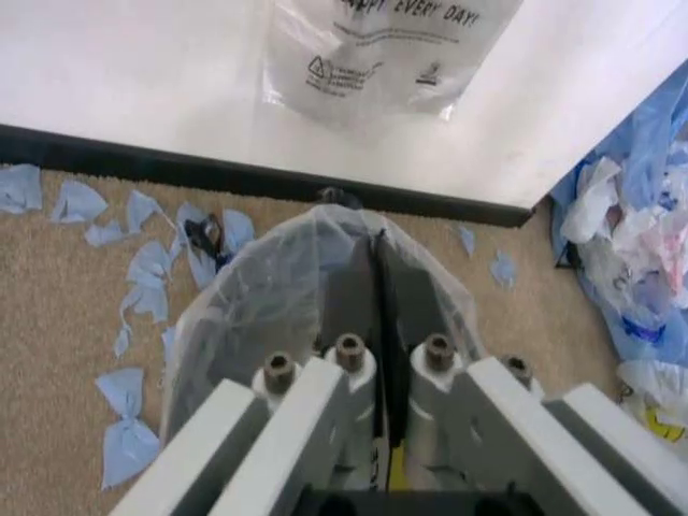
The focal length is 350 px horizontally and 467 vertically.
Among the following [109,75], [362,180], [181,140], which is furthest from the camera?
[362,180]

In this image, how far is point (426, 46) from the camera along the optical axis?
1.443 ft

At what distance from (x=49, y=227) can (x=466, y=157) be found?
64.9 cm

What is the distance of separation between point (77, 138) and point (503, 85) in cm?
60.9

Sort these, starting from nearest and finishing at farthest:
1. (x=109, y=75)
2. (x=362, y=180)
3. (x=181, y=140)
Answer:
1. (x=109, y=75)
2. (x=181, y=140)
3. (x=362, y=180)

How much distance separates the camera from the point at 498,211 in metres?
0.800

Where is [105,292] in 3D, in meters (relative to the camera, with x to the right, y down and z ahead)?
(-0.302, 0.034, 0.445)

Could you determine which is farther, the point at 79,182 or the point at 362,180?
the point at 362,180

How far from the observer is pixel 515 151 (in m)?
0.661

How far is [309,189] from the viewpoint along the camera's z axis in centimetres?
60.9

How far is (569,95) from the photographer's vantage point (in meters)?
0.579

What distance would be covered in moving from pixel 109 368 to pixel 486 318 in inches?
25.30

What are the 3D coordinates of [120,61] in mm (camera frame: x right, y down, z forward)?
(-252, -168, 397)

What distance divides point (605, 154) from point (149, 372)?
0.980 metres

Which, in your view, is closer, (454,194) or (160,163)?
(160,163)

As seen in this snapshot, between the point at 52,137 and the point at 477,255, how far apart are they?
0.755 m

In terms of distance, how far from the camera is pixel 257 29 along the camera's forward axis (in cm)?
39.8

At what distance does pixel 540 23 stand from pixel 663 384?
0.678 m

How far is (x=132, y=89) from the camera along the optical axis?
42.4 centimetres

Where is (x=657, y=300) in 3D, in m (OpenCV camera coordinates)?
(0.670, 0.068, 0.734)

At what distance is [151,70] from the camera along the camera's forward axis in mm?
411

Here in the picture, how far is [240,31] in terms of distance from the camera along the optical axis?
0.397m

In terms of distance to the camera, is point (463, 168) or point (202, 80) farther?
point (463, 168)
